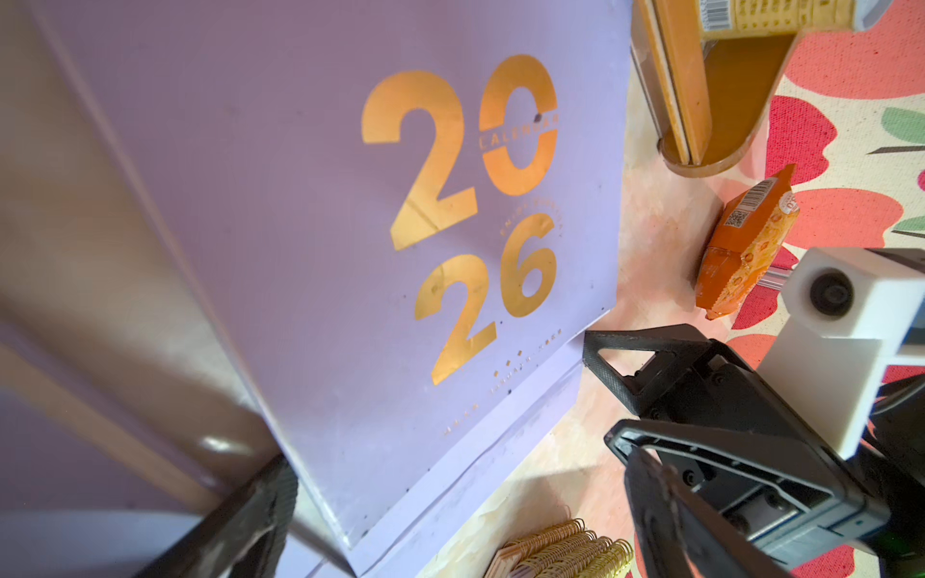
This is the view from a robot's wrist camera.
the orange snack packet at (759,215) ahead of fingertips along the gripper's pointing direction: 21.8cm
gripper lateral delta to the orange snack packet: Right by 26.9cm
